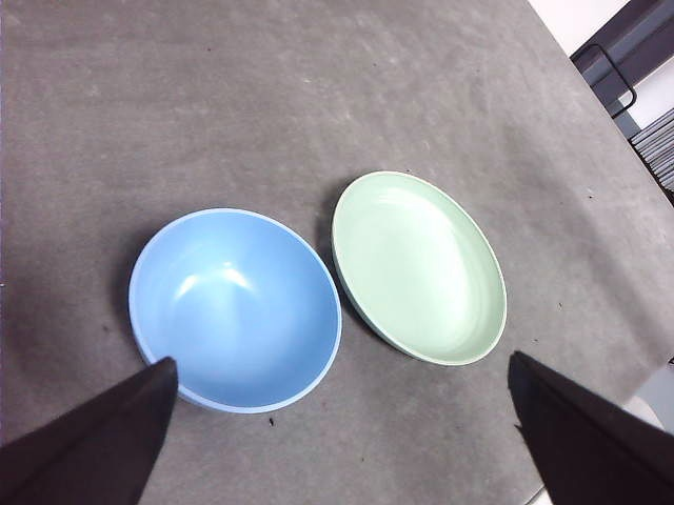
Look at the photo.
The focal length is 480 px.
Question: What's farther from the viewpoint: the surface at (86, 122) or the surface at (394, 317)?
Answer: the surface at (394, 317)

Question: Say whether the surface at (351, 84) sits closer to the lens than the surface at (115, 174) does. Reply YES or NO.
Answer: NO

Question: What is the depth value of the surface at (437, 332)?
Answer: 44.0 cm

